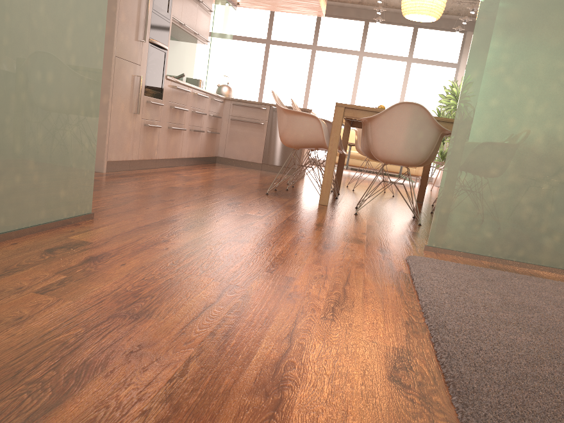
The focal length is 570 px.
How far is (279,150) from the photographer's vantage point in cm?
784

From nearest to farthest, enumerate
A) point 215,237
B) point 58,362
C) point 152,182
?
point 58,362, point 215,237, point 152,182

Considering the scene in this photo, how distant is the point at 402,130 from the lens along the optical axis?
4211mm

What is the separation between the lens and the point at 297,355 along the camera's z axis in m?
1.31

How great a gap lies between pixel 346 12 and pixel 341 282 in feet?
37.1

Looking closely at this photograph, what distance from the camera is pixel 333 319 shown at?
163cm

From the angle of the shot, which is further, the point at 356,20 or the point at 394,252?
the point at 356,20

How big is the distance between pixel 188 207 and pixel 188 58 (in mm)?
5418

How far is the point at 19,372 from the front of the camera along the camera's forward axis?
100cm

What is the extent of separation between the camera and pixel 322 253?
260cm

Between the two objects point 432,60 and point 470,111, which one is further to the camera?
point 432,60

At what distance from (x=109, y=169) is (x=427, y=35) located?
370 inches

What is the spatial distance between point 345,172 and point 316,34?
11.3ft

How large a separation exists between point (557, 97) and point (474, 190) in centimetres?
60

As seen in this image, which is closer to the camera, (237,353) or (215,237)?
(237,353)

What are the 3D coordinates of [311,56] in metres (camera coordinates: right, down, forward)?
(0.64, -3.34, 12.68)

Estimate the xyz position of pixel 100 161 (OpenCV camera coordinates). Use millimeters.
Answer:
(-1449, -396, 4547)

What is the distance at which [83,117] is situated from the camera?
2389mm

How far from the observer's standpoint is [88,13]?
2320mm

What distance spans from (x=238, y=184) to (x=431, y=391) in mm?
4261

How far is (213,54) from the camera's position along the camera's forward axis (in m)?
9.58

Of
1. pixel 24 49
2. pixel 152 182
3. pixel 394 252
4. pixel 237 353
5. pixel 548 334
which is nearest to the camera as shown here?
pixel 237 353

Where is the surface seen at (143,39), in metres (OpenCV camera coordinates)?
(-1.18, -1.46, 4.95)
